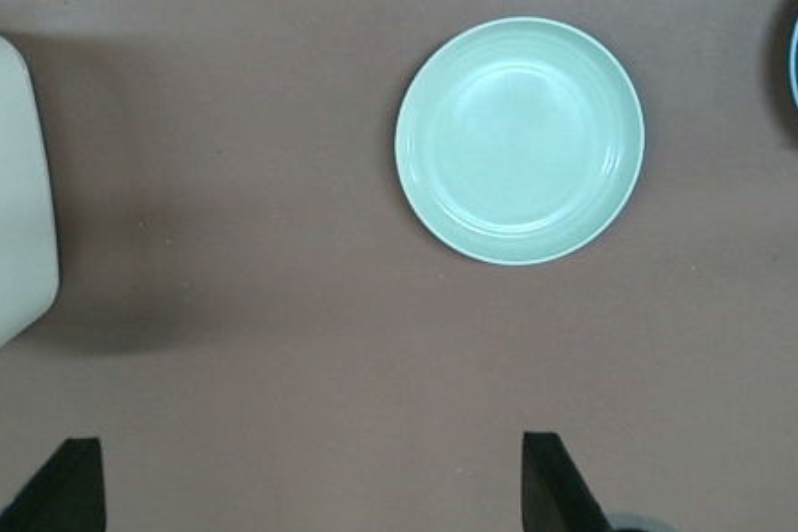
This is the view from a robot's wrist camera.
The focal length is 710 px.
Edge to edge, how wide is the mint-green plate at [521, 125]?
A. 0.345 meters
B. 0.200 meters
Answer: B
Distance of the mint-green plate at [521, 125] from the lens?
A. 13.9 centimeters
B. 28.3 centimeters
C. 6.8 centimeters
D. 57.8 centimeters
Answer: D
